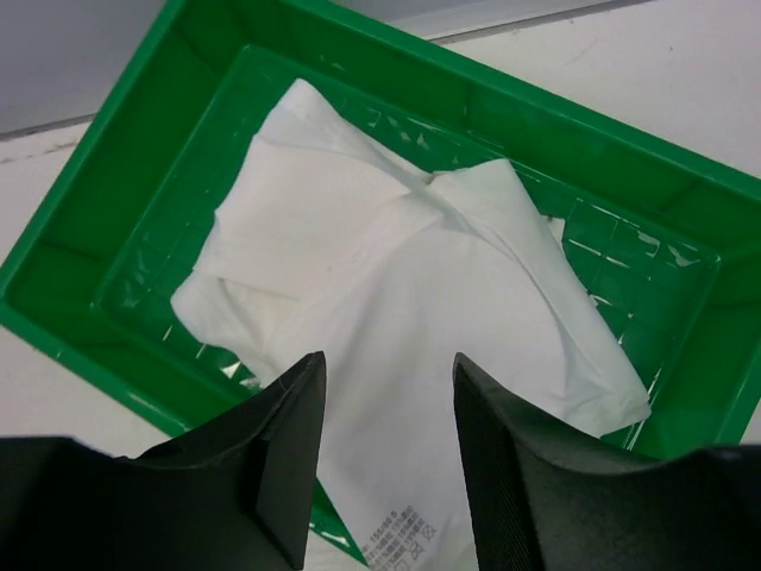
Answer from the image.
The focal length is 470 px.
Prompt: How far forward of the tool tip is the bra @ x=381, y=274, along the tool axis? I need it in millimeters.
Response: Approx. 75 mm.

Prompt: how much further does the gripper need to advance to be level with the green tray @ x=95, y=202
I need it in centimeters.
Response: The green tray @ x=95, y=202 is 14.1 cm ahead.

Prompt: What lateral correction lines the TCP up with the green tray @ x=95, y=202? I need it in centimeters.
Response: 17.9 cm left, more or less.

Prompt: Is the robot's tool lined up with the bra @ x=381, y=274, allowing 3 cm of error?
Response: No

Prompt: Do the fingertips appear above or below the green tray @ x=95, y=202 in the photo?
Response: The fingertips appear below the green tray @ x=95, y=202 in the photo.

